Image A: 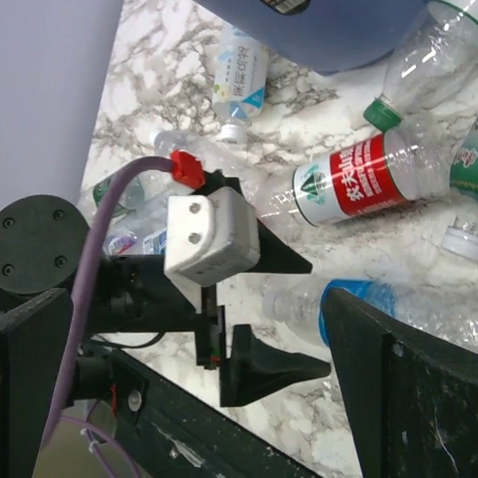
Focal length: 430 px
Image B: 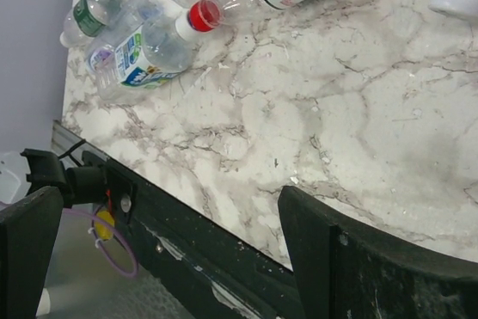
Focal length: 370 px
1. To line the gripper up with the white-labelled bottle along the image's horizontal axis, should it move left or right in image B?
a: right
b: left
b
